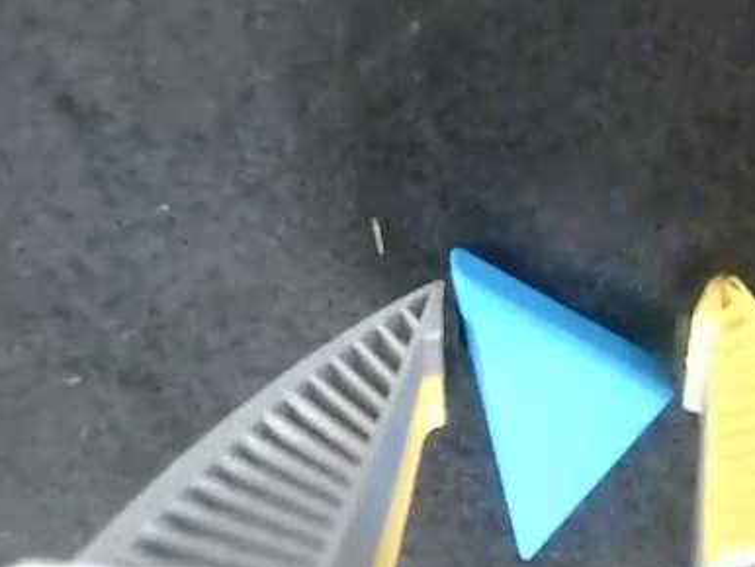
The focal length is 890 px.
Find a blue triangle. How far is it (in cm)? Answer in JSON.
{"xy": [554, 409], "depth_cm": 11.2}
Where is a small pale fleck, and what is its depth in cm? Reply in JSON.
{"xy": [376, 231], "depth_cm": 11.0}
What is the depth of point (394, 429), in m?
0.097
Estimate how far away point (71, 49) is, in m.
0.101
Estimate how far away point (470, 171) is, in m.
0.106
